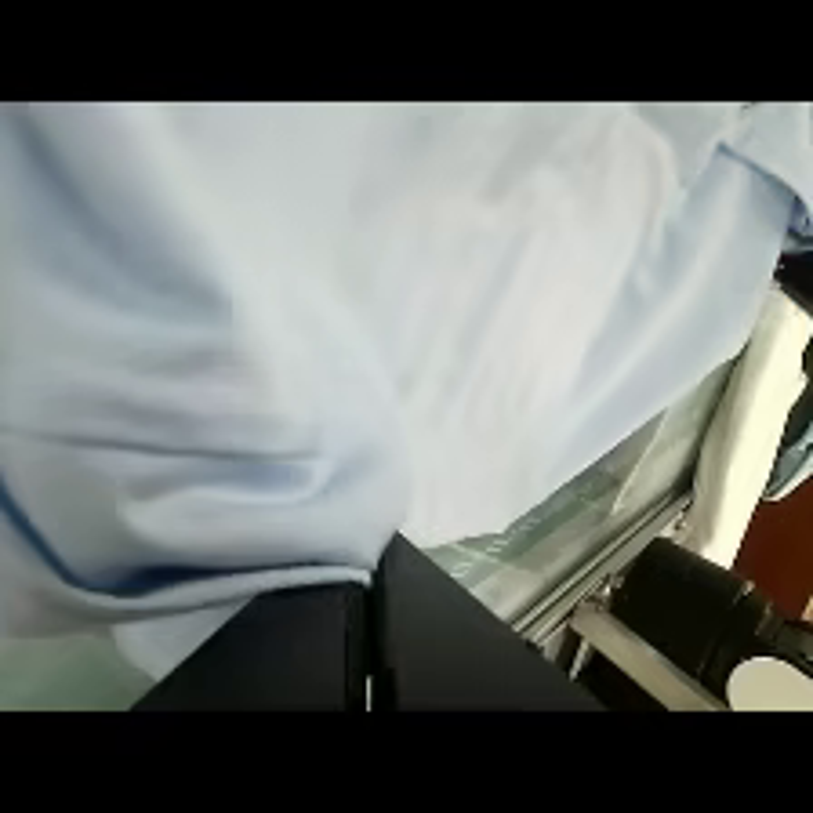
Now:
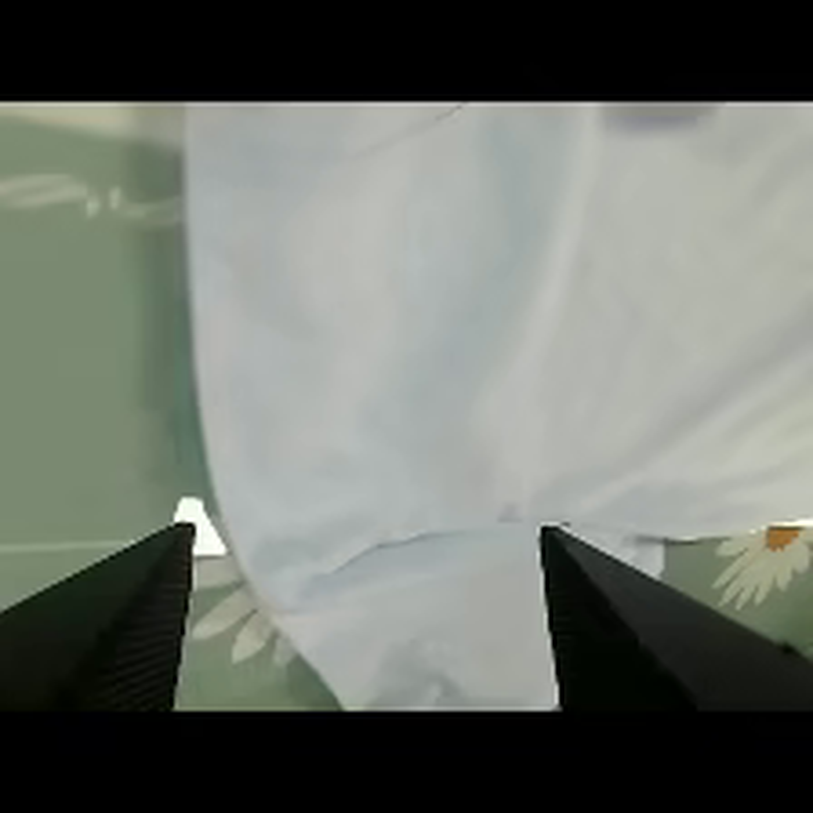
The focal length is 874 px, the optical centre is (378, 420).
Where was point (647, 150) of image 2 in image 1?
out of view
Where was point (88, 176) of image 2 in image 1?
out of view
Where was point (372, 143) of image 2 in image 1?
out of view
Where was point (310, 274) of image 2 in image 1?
out of view
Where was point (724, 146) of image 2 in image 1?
out of view
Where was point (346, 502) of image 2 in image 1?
out of view
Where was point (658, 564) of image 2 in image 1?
[450, 403]
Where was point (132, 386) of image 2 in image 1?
out of view
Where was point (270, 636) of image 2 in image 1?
out of view
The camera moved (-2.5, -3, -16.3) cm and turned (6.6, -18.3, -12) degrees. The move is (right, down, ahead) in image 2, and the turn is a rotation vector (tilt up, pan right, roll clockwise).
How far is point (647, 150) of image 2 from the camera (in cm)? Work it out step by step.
Match in image 1: out of view, so can't triangulate
Estimated depth ~ 33.2 cm
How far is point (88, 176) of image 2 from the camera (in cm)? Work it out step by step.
Match in image 1: out of view, so can't triangulate
Estimated depth ~ 23.5 cm
